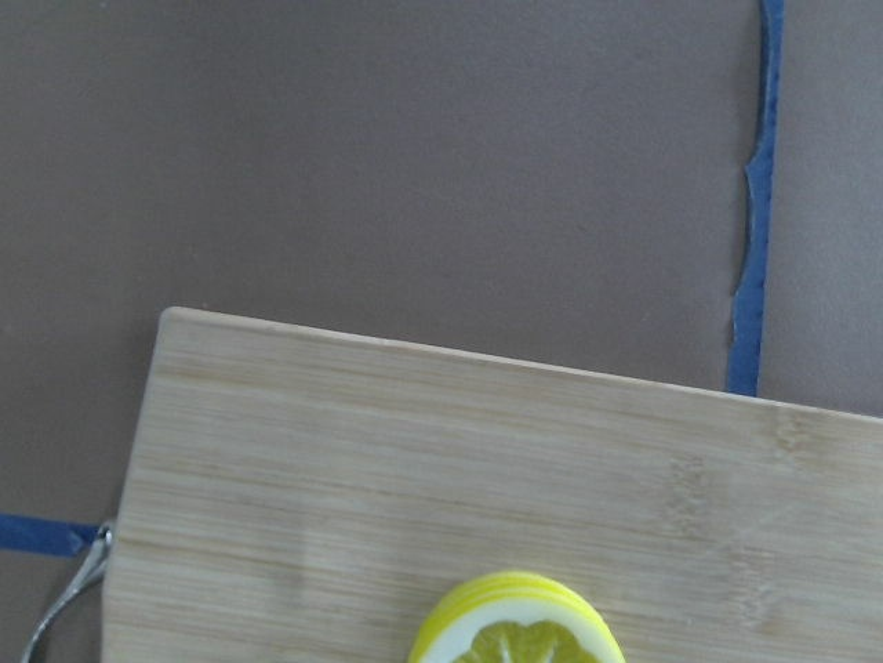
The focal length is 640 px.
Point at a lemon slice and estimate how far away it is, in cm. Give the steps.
Pixel: (511, 615)
Opposite edges: (428, 617), (599, 617)
Size in the image = 599 − 428 = 171 px
Actual size ≈ 4.5 cm
Distance from the camera = focal length × actual size / size in the image = 640 × 4.5 / 171 = 16.8 cm
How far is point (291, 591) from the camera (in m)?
0.174
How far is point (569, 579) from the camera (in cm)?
17.8
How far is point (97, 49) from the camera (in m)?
0.208
